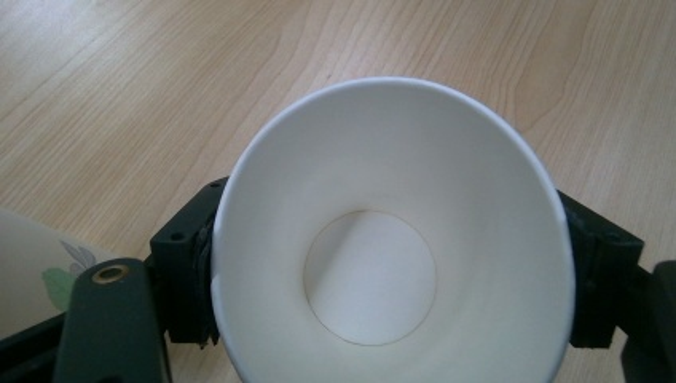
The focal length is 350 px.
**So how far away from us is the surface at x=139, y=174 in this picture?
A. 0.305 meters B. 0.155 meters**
B.

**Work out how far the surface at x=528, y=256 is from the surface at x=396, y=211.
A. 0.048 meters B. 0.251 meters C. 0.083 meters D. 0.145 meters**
A.

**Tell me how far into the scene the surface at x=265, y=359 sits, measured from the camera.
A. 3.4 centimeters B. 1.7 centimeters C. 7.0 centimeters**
C.

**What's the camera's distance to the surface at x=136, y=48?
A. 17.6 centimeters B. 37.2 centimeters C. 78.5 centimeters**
A.

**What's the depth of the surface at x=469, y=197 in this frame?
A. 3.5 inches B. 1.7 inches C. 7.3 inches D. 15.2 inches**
A.

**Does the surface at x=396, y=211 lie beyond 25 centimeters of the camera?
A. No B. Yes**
A.

